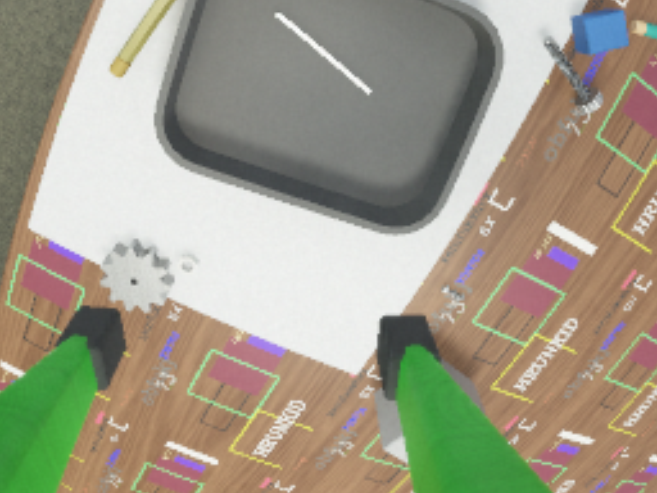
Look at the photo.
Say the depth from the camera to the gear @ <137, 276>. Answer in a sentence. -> Relative to the camera, the gear @ <137, 276> sits at a depth of 338 mm.
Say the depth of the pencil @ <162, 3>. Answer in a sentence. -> Relative to the camera, the pencil @ <162, 3> sits at a depth of 265 mm.
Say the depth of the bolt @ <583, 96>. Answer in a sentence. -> Relative to the camera, the bolt @ <583, 96> sits at a depth of 299 mm.
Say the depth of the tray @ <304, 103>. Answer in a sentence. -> Relative to the camera, the tray @ <304, 103> sits at a depth of 303 mm.
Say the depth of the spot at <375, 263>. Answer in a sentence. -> Relative to the camera, the spot at <375, 263> sits at a depth of 356 mm.
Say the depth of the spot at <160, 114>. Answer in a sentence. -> Relative to the camera, the spot at <160, 114> sits at a depth of 270 mm.
